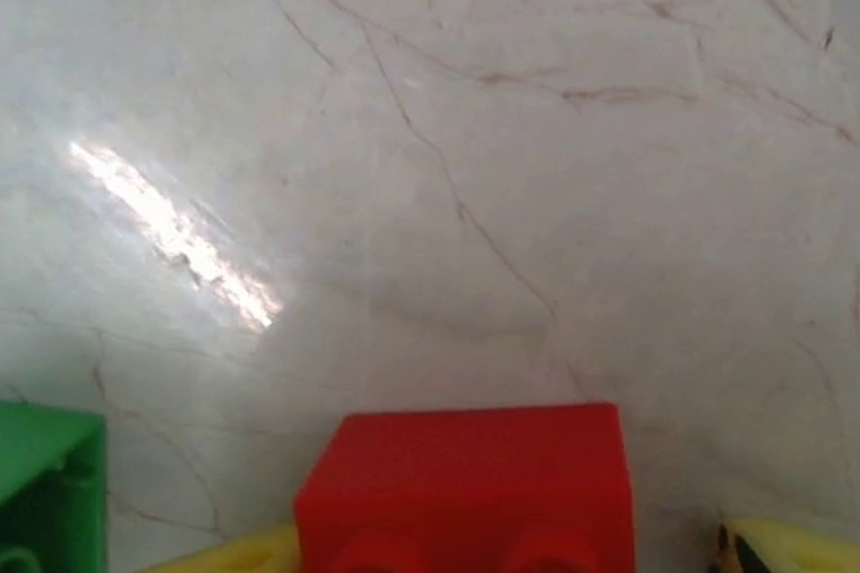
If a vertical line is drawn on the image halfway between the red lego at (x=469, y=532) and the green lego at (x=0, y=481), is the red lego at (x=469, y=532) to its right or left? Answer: Right.
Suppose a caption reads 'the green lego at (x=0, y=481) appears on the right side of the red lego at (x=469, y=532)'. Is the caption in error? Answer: Yes.
